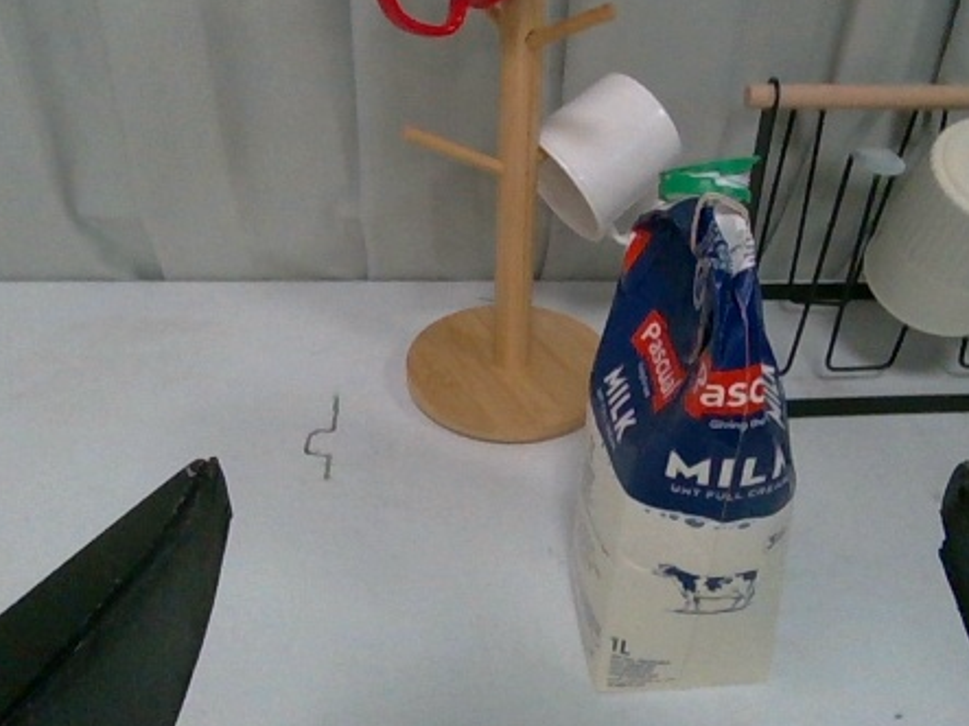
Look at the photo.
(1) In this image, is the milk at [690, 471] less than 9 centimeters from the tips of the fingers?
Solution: No
